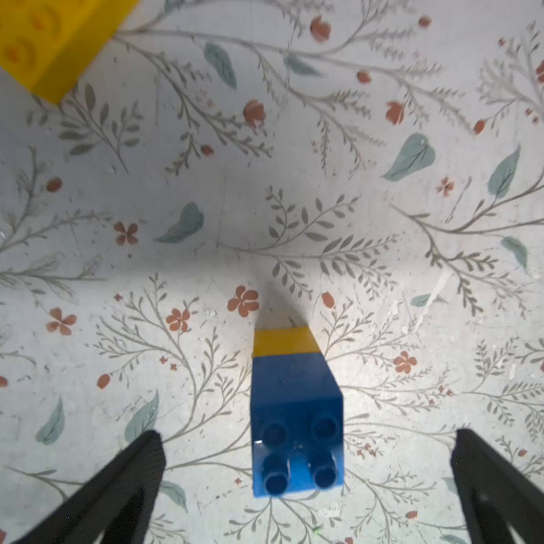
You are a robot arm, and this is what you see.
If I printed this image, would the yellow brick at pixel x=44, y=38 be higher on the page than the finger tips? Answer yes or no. Yes.
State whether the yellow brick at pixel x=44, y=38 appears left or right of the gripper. Left for the yellow brick at pixel x=44, y=38.
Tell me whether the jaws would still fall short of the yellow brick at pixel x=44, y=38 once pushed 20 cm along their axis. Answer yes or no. No
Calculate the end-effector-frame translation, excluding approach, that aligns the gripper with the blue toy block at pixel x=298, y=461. Translate 0.2 cm left and 1.0 cm down.
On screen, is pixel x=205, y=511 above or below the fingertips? Pixel x=205, y=511 appears below the fingertips in the 2D image.
